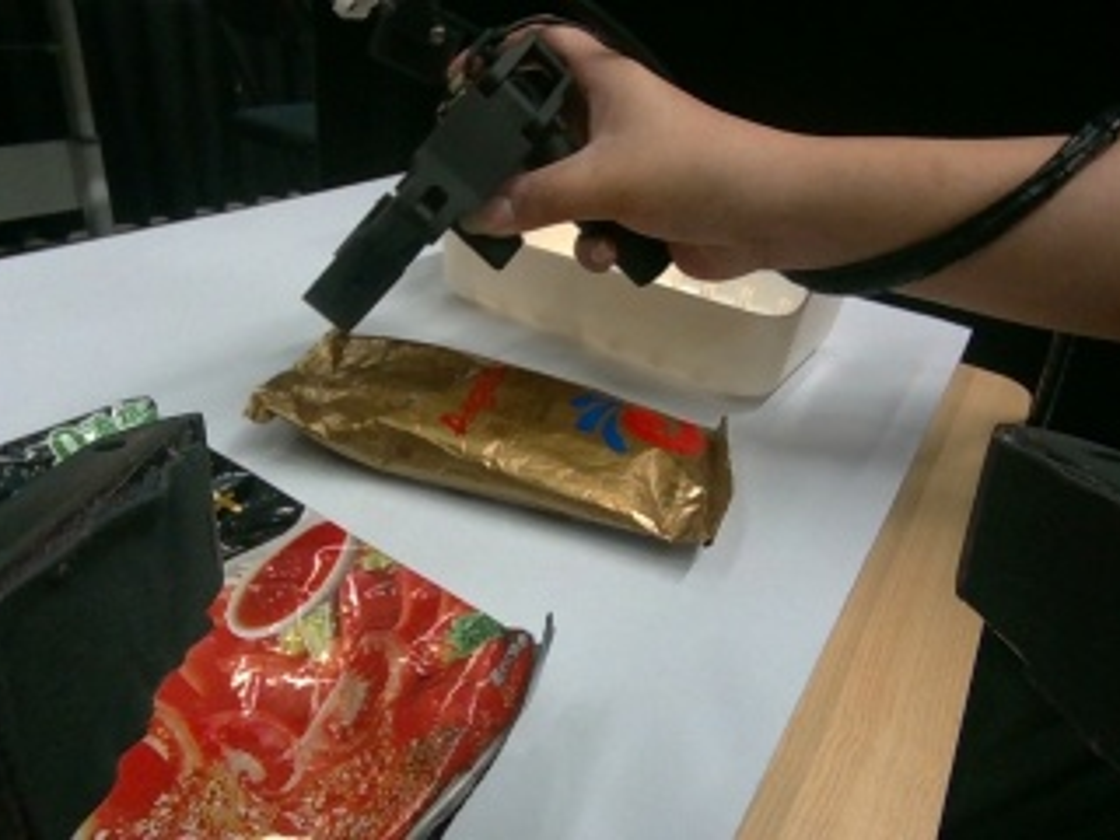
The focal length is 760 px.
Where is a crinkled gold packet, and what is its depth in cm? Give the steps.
Position in the image: (509, 428)
Opposite edges: (276, 375), (731, 489)
Size in pixels = sqrt((731 - 276)^2 + (489 - 375)^2) = 469 px
True size ≈ 19.3 cm
Depth = focal length * true size / size in pixels = 760 * 19.3 / 469 = 31.3 cm
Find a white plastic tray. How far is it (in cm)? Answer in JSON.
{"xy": [649, 323], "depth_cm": 39.5}
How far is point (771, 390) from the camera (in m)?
0.395
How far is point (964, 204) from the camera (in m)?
0.272
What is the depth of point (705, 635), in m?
0.252
